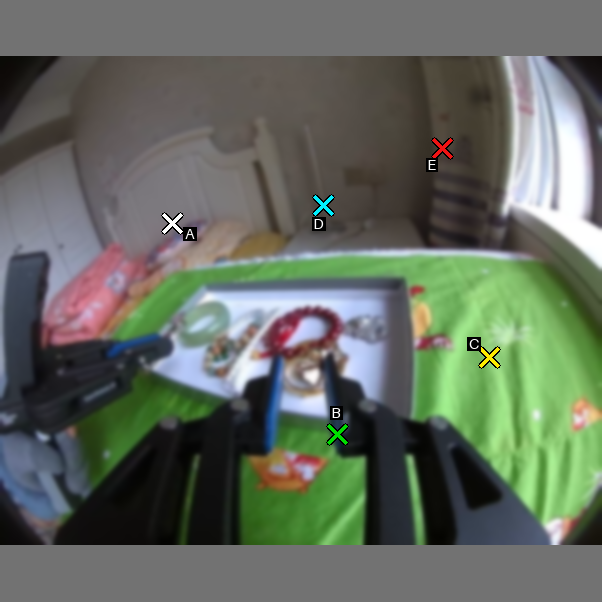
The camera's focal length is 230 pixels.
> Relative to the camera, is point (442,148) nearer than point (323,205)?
yep
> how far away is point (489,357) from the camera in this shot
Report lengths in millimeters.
Close to 160 millimeters.
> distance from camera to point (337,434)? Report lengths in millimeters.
68 millimeters.
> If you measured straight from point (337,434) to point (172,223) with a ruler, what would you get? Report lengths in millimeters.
Somewhere around 1462 millimeters.
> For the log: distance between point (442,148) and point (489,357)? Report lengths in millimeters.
About 645 millimeters.
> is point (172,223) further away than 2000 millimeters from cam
nope
